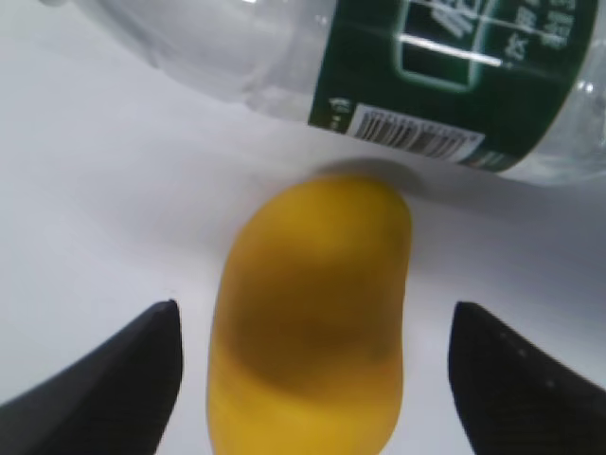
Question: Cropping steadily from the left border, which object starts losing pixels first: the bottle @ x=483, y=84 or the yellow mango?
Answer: the yellow mango

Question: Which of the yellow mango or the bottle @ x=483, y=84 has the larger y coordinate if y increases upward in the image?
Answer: the bottle

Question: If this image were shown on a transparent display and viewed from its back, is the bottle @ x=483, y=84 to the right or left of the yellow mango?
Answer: left

